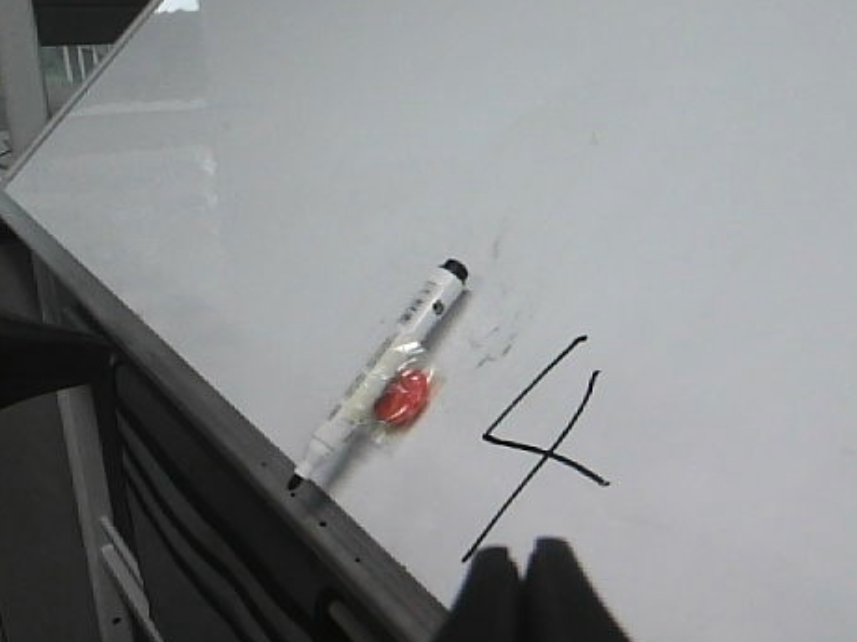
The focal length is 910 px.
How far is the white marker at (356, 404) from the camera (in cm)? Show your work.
Actual size ≈ 13.4 cm
Opposite edges: (294, 489), (461, 263)
Size in the image = √((461 − 294)² + (489 − 263)²) = 281 px
Depth = focal length × actual size ÷ size in the image = 910 × 13.4 ÷ 281 = 43.4 cm
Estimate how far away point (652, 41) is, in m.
0.458
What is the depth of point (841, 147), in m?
0.364
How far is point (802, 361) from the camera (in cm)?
32.7
